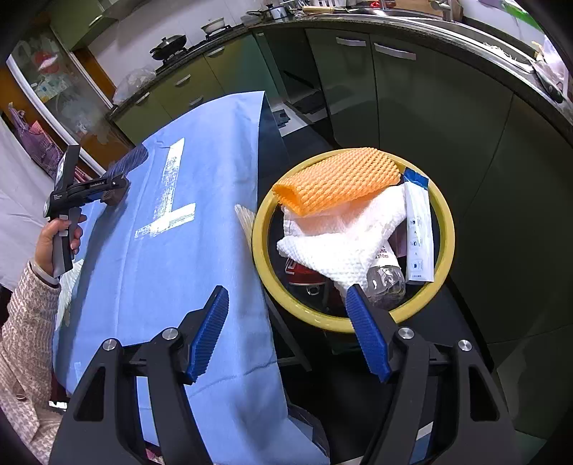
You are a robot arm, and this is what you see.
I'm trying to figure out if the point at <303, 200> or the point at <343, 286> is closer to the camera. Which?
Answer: point at <343, 286>
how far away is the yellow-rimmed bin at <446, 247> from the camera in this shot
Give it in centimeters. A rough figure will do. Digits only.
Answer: 18
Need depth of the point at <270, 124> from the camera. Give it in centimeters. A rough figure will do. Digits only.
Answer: 51
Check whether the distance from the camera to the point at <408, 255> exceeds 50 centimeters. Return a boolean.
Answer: false
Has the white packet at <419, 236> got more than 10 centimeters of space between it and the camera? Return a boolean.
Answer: true
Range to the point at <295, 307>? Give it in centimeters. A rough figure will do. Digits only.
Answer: 21
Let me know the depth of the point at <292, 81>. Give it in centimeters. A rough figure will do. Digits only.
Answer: 113
